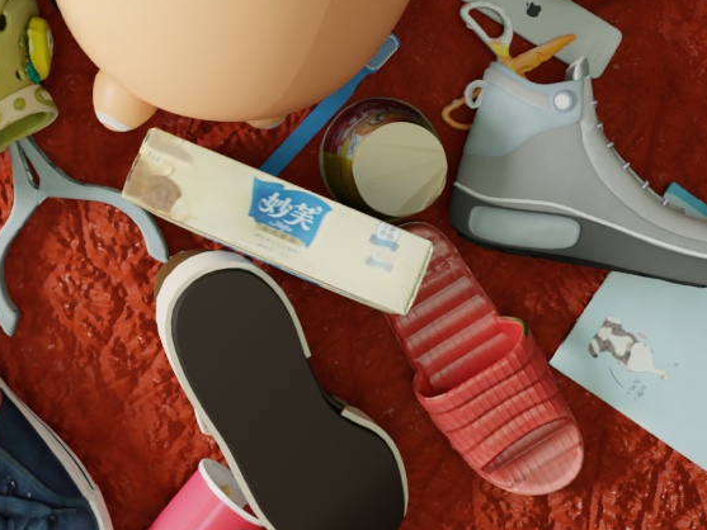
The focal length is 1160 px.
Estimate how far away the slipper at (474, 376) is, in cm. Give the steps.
Edge pixels: (404, 224), (565, 487)
Physical span across the view ~ 24.2 cm
Span in the image = sqrt((565 - 404)**2 + (487 - 224)**2) = 308 px
Depth = focal length * physical span / span in the image = 1160 * 24.2 / 308 = 91.1 cm
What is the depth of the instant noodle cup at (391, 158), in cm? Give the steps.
Edge pixels: (319, 158), (446, 158)
Physical span across the view ~ 9.6 cm
Span in the image = 446 - 319 = 127 px
Depth = focal length * physical span / span in the image = 1160 * 9.6 / 127 = 87.7 cm
